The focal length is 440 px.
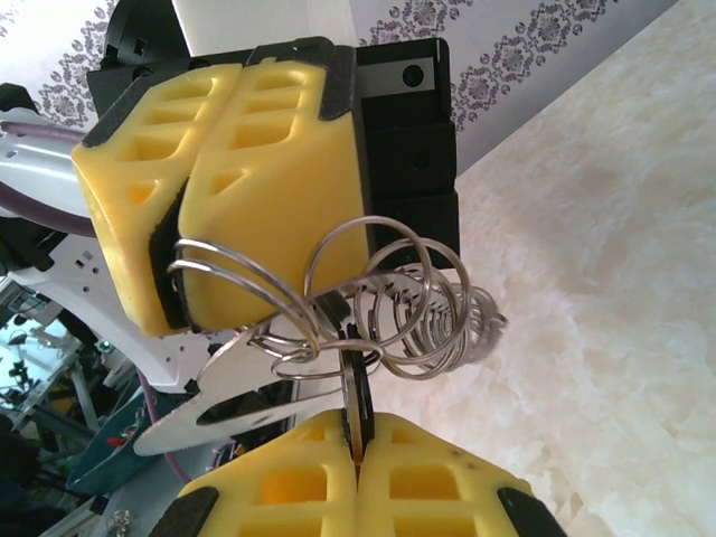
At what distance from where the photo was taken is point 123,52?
0.597 feet

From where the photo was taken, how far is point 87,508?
799mm

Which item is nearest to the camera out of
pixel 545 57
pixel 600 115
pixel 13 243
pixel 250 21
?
pixel 250 21

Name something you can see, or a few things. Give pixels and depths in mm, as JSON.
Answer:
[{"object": "key", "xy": [356, 392], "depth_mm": 82}, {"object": "counter", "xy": [604, 224], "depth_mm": 397}]

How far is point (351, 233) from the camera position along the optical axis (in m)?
0.075

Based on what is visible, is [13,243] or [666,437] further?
[13,243]

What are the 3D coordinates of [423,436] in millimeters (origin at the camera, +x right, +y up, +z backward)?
(12, -30, -80)

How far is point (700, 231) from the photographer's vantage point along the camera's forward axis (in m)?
0.325

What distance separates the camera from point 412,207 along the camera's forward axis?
13.1 centimetres

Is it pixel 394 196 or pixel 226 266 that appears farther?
pixel 394 196

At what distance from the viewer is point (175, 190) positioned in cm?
6.3

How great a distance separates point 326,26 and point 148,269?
99mm

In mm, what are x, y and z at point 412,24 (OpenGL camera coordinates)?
(76, 349, -612)

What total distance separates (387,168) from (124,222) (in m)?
0.085

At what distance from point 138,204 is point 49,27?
2.453 ft

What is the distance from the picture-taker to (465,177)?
65.5 centimetres

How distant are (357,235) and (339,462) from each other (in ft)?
0.123

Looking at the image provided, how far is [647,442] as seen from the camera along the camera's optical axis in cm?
25.9
